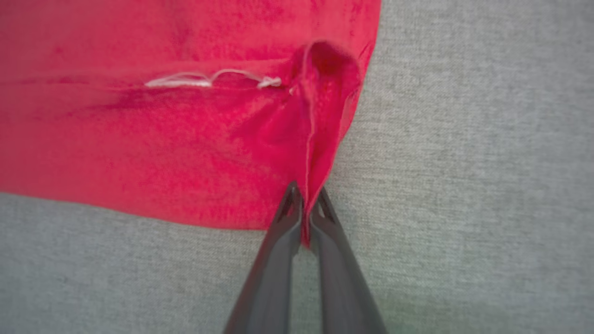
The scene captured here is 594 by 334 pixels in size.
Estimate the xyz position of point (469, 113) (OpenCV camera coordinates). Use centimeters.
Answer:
(7.3, -2.2, 9.4)

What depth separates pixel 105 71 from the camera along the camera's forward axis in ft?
0.349

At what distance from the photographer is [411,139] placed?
0.096m

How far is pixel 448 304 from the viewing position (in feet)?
0.298

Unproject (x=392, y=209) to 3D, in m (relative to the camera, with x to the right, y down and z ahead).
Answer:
(0.040, 0.018, 0.095)

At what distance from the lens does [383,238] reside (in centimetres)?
9.5

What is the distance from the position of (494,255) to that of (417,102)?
0.070 metres

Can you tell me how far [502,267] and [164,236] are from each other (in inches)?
5.80

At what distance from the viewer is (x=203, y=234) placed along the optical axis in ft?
0.343

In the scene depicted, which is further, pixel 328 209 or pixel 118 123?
pixel 118 123

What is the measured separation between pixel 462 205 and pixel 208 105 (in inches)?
4.53

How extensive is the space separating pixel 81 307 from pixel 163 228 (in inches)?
2.65

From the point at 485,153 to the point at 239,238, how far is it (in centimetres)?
11.1

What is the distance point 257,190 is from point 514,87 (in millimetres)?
118

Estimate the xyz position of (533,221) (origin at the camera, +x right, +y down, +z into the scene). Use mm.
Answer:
(97, 23, 89)

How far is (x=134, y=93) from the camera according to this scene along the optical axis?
10.3 centimetres

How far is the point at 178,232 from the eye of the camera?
4.18 inches

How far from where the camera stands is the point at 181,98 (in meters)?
0.101

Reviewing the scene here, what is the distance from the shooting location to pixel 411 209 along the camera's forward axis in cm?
9.4

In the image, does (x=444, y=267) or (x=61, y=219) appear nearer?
(x=444, y=267)

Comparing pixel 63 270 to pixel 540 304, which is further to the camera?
pixel 63 270
